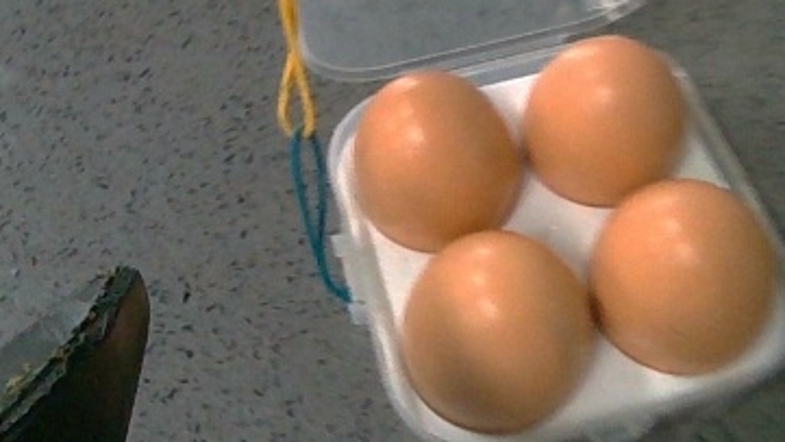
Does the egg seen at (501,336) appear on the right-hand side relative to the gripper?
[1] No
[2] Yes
[2]
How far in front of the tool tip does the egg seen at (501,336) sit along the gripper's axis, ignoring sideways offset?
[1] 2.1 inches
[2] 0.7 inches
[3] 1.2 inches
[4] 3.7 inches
[1]
